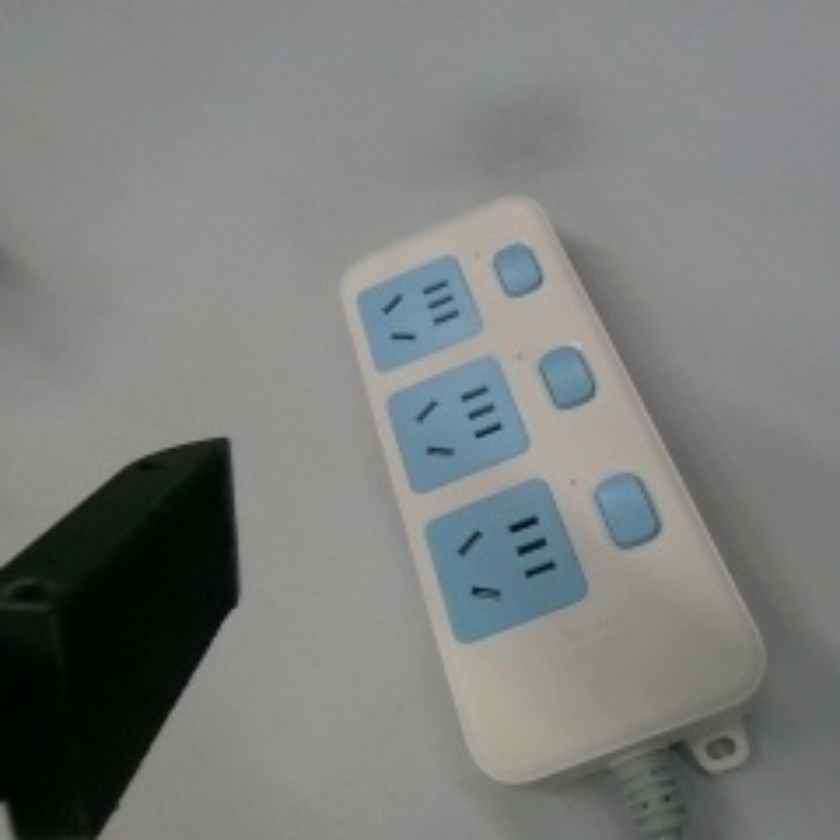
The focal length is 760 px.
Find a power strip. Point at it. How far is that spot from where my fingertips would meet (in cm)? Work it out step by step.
Where the fingertips would meet: at (528, 464), depth ≈ 11.2 cm
Power strip: at (600, 645), depth ≈ 17.3 cm
Forward = object depth − fingertip depth = 17.3 − 11.2 = 6.1 cm
Right of the fingertips ≈ 2.1 cm
Down from the fingertips ≈ 4.5 cm
Straight-line distance = √(forward² + right² + down²) = √(6.1² + 2.1² + 4.5²) = 7.9 cm
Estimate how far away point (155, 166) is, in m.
0.36
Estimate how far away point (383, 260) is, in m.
0.25
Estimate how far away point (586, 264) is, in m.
0.26
